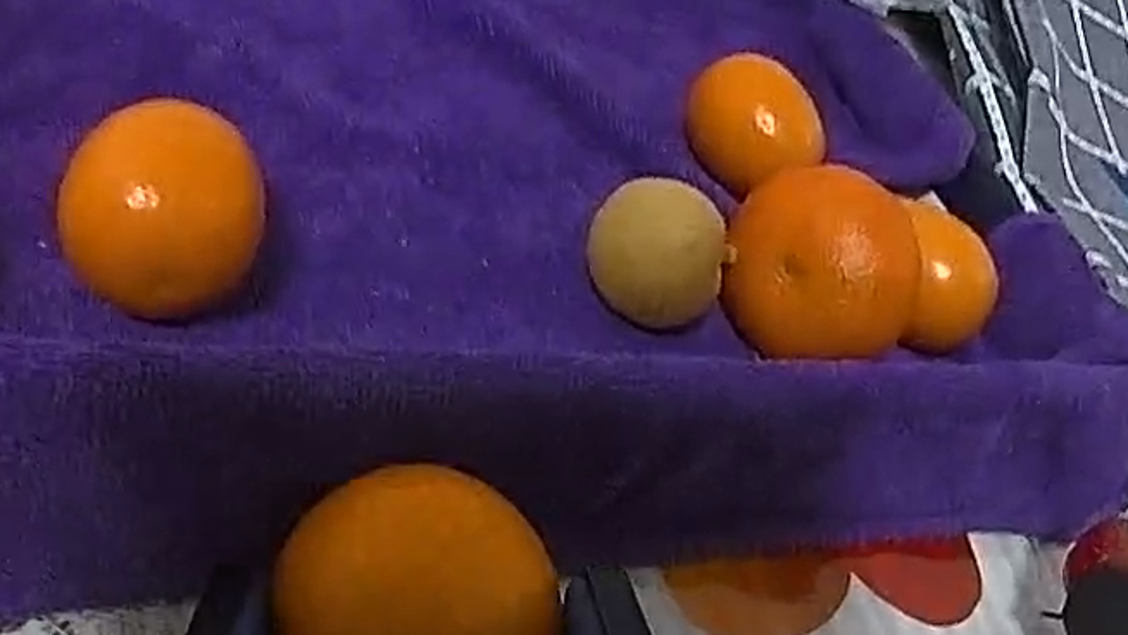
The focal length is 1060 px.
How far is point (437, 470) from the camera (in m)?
0.125
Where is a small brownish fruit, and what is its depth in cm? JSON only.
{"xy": [659, 251], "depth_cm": 18.8}
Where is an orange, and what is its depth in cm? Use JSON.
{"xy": [418, 608], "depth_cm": 10.9}
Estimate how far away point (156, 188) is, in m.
0.146
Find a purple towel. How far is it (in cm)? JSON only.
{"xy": [366, 26], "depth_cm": 24.2}
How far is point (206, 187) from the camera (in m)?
0.149
